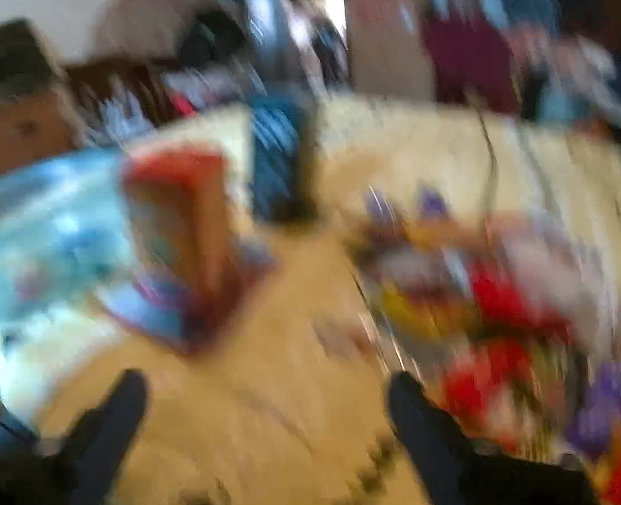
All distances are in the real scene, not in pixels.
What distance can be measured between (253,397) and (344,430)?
3.16 inches

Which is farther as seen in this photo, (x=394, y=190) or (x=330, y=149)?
(x=330, y=149)

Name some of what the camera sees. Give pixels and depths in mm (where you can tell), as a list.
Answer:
- clear glass bowl [14, 235]
- red-topped snack box [183, 224]: 258 mm

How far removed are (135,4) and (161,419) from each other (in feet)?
7.662

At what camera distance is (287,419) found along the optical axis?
0.245 m

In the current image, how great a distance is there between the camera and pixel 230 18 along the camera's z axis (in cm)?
211.7

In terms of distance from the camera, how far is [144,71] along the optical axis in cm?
173.0

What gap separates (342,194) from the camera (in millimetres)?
575

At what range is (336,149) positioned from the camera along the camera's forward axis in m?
0.784

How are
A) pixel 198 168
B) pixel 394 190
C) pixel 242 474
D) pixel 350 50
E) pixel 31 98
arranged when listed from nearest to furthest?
1. pixel 242 474
2. pixel 198 168
3. pixel 394 190
4. pixel 31 98
5. pixel 350 50

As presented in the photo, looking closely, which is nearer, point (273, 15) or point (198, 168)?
point (198, 168)

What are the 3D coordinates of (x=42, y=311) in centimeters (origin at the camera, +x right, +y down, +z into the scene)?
(-31.7, 6.3, 31.6)

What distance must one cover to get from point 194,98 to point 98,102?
57.6 centimetres

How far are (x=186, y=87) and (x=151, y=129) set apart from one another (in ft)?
1.498

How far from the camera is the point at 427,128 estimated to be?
3.171 ft

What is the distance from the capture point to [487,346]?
0.283 m

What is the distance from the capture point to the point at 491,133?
981mm

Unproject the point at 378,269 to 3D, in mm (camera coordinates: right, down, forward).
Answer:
(78, 18, 394)
